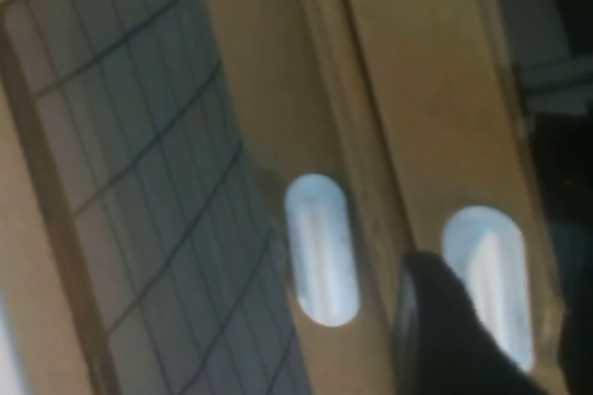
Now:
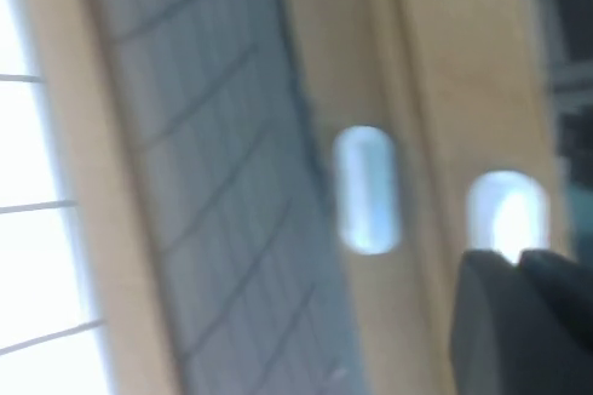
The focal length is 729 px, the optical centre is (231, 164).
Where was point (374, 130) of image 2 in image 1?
[324, 179]
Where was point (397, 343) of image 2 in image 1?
out of view
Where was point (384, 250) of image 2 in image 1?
[343, 320]
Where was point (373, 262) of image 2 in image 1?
[333, 335]
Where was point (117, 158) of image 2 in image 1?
[37, 224]
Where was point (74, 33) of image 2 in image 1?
out of view
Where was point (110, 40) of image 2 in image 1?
[19, 91]
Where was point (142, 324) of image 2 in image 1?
out of view
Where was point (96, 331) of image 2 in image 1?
out of view
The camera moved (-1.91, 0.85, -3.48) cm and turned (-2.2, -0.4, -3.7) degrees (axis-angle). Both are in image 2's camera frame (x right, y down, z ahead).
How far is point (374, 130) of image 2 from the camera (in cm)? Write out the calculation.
In image 1: (324, 179)
Lens distortion: small
Corrected for the turn = (324, 179) rotated by (2.2, 0.4, 3.7) degrees = (329, 157)
Shift in x = 329 - 374 = -45 px
Pixels from centre = 329 - 231 = 98 px
Depth = (focal length · move right - pixels from centre · move ahead) / shift = (729 · (-1.91) - 98 · (-3.48)) / (-45) = (-1392.39 - (-341.04)) / (-45) = -1051.35 / (-45) = 23.4 cm
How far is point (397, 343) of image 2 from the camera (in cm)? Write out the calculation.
In image 1: out of view, so can't triangulate
Estimated depth ≈ 23.4 cm
